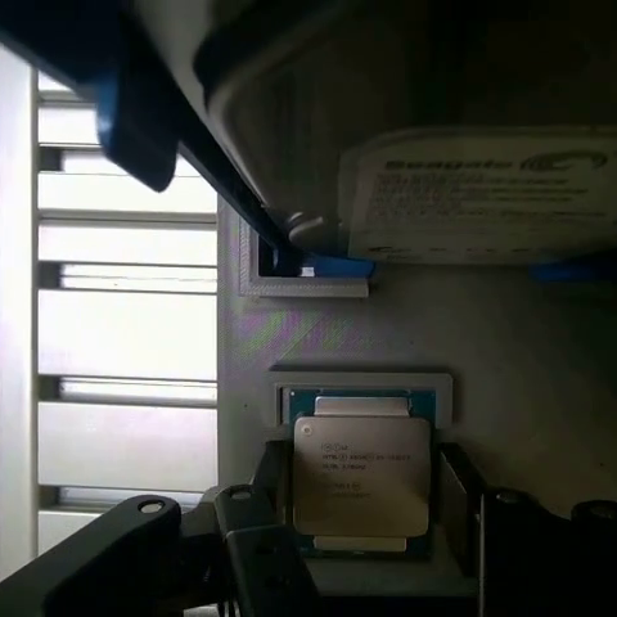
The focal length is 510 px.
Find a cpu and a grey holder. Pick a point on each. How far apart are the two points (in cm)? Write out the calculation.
Cpu: pixel (363, 473), depth ≈ 15.1 cm
Grey holder: pixel (361, 381), depth ≈ 15.7 cm
Gap across the image ≈ 2.7 cm
Depth gap = 15.7 − 15.1 = 0.6 cm
Total distance = √(gap across the image² + depth gap²) = √(2.7² + 0.6²) = 2.8 cm
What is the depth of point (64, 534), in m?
0.179
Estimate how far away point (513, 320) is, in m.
0.163
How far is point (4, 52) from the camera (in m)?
0.173
